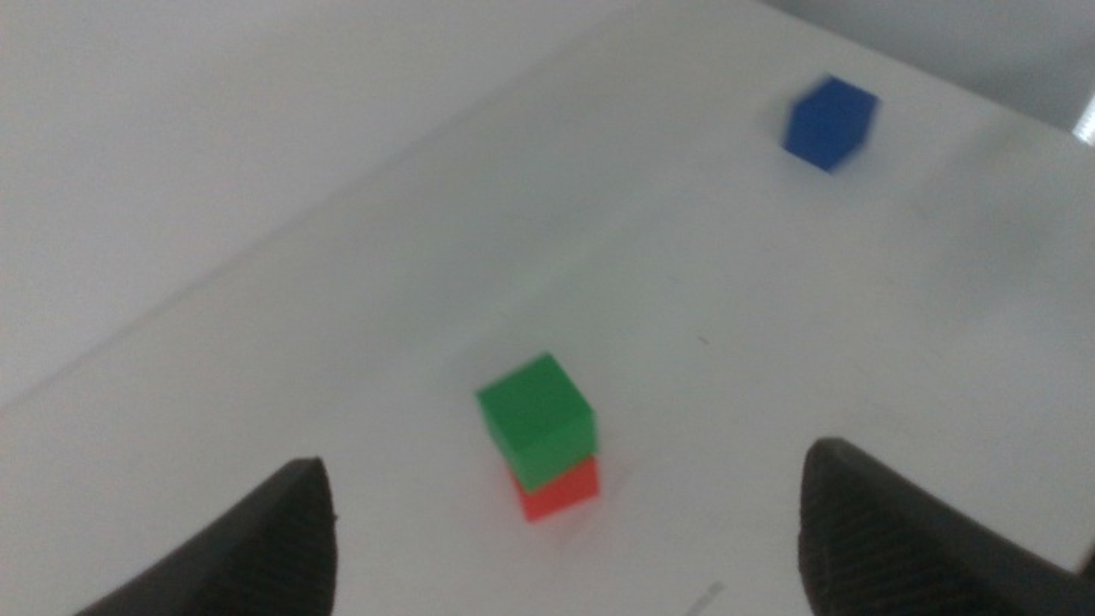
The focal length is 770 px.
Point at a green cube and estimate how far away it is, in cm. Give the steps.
Location: (538, 413)
Edge pixels: (512, 373), (568, 467)
Size in pixels = √((568 - 512)² + (467 - 373)²) = 109 px
Real size ≈ 6.6 cm
Depth = focal length · real size / size in pixels = 770 · 6.6 / 109 = 46.6 cm
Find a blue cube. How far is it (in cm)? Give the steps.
Location: (834, 110)
Edge pixels: (810, 161), (848, 85)
Size in pixels = √((848 - 810)² + (161 - 85)²) = 85 px
Real size ≈ 7.2 cm
Depth = focal length · real size / size in pixels = 770 · 7.2 / 85 = 65.2 cm
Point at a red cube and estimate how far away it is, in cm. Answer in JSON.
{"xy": [575, 486], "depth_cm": 49.7}
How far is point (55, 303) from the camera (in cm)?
59.2
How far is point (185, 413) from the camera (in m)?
0.61
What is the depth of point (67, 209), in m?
0.56
